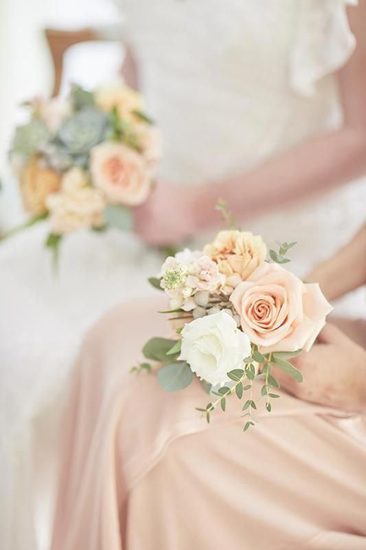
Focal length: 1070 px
the peach rose seen at x=280, y=309 to the mini bouquet seen at x=233, y=321 dist: 46 mm
the peach rose seen at x=280, y=309 camera range: 906 mm
the mini bouquet seen at x=233, y=321 vs point x=362, y=129 nearer: the mini bouquet seen at x=233, y=321
point x=362, y=129 distance from point x=69, y=438: 518 mm
point x=13, y=443 rearward offset from point x=165, y=417: 226 mm
point x=69, y=438 camera depth: 1188 mm
